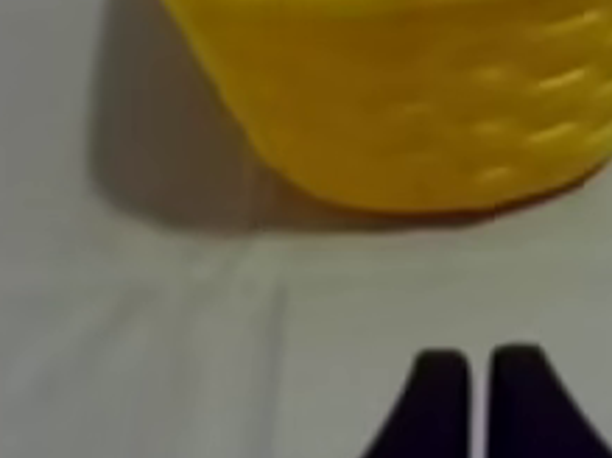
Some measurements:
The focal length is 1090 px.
[request] In this picture, how far from the camera is pixel 194,222?
[reply] The photo places pixel 194,222 at a depth of 400 millimeters.
[request] I'd like the distance from the camera to pixel 252,336.
[reply] In this image, the depth of pixel 252,336 is roughly 360 millimeters.
[request] Find which of pixel 563,62 and pixel 202,194 lies farther from the camera.
[reply] From the camera's viewpoint, the farther of pixel 563,62 and pixel 202,194 is pixel 202,194.
[request] What's the distance from my viewpoint to pixel 191,342?
[reply] The depth of pixel 191,342 is 363 millimeters.
